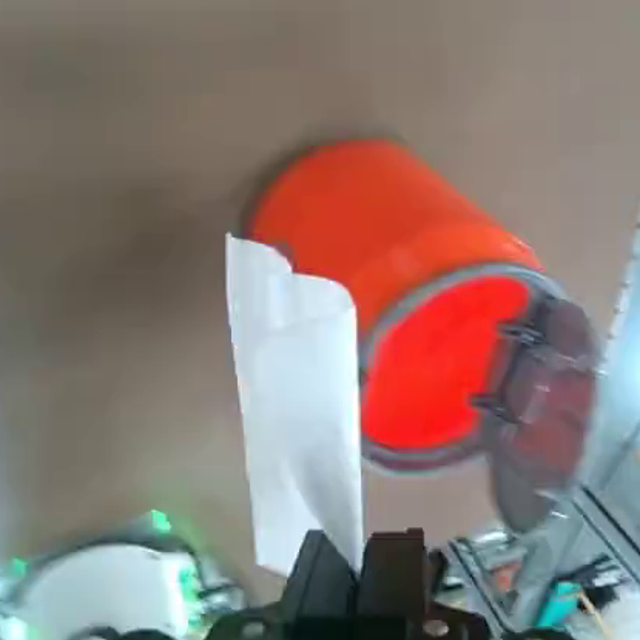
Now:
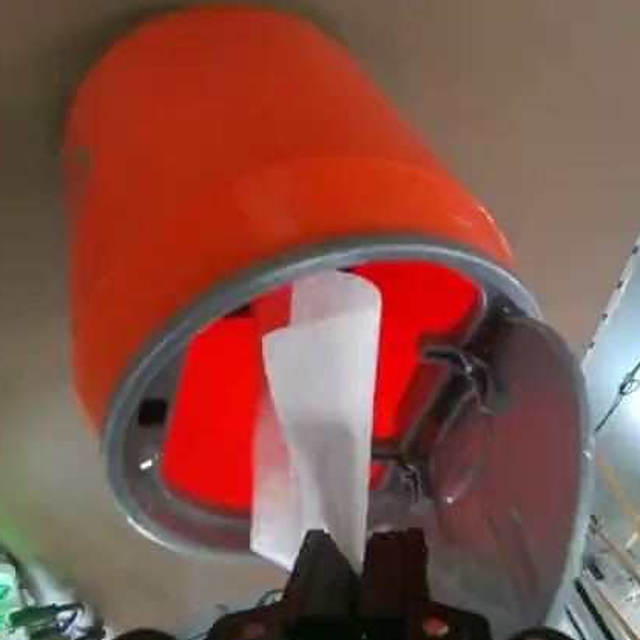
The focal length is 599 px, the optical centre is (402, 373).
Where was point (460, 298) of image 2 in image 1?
[516, 294]
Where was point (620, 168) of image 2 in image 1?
[611, 198]
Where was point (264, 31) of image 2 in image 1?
[370, 153]
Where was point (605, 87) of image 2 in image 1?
[589, 144]
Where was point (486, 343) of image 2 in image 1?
[536, 320]
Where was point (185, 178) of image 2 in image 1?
[363, 248]
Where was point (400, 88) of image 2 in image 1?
[448, 169]
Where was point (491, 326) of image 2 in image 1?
[539, 308]
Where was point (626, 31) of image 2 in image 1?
[598, 106]
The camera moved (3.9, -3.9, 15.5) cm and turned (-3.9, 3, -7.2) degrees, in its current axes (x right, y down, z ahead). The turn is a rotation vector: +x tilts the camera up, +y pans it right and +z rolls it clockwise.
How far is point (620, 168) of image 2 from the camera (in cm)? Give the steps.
Same point in image 1: (611, 198)
Lens distortion: small
With the camera's turn undone = (611, 198) rotated by (3.9, -3, 7.2) degrees = (603, 182)
Parallax in x = 603 - 620 = -17 px
Pixels from centre = 603 - 402 = 201 px
Depth = (focal length * move right - pixels from centre * move ahead) / parallax = (599 * 3.9 - 201 * 15.5) / (-17) = (2336.1 - 3115.5) / (-17) = -779.4 / (-17) = 45.8 cm
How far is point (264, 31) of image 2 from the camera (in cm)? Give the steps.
Same point in image 1: (370, 153)
Lens distortion: small
With the camera's turn undone = (370, 153) rotated by (3.9, -3, 7.2) degrees = (369, 100)
Parallax in x = 369 - 264 = 105 px
Pixels from centre = 369 - 402 = -33 px
Depth = (focal length * move right - pixels from centre * move ahead) / parallax = (599 * 3.9 - (-33) * 15.5) / 105 = (2336.1 - (-511.5)) / 105 = 2847.6 / 105 = 27.1 cm
